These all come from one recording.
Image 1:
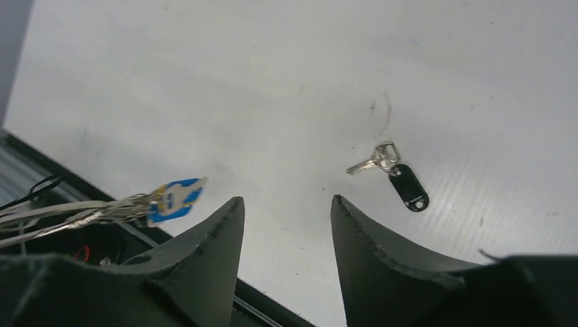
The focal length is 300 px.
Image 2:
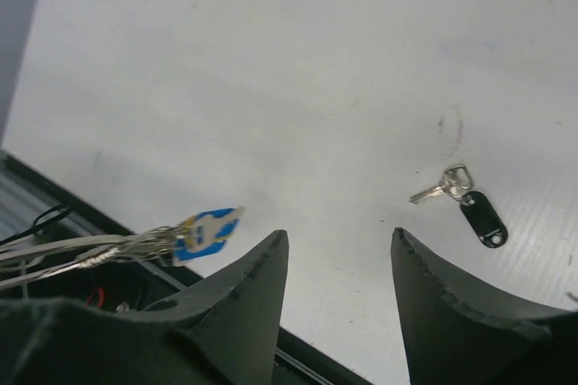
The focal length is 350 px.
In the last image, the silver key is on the right.
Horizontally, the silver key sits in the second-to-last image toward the right.
